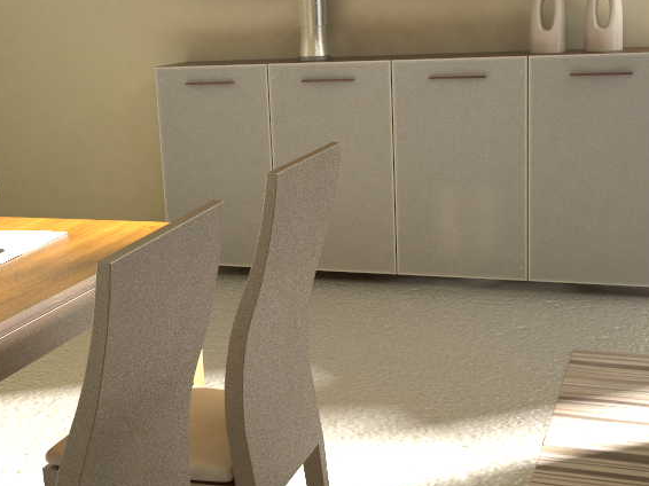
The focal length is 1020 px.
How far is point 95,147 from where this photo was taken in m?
5.39

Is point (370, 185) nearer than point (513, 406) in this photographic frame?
No

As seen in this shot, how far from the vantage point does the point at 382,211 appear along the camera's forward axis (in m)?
4.61

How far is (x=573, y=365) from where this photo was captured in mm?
3601

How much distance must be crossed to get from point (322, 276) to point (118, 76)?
1536 millimetres

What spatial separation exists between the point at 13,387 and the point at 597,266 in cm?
243

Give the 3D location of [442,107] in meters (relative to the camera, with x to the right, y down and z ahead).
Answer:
(0.50, -0.59, 4.41)

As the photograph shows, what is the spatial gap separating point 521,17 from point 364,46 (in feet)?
2.40

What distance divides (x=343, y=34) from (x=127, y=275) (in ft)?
12.5

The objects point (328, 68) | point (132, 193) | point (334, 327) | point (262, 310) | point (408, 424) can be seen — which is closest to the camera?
point (262, 310)

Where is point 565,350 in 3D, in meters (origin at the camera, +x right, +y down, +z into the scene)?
(0.87, 0.39, 3.76)

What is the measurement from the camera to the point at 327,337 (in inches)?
157

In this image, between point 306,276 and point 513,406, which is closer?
point 306,276

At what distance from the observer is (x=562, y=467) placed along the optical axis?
2849mm

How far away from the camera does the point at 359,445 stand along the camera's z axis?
3028mm

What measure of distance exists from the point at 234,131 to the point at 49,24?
134 cm

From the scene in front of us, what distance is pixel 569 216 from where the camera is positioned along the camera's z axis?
171 inches

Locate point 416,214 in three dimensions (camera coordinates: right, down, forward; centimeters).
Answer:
(41, -13, 456)

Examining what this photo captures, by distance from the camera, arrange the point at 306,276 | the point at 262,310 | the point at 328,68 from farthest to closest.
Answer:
the point at 328,68 → the point at 306,276 → the point at 262,310

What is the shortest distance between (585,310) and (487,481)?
1602 millimetres

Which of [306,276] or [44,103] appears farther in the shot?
[44,103]

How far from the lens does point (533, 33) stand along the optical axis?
14.3ft

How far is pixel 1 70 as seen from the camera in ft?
17.9
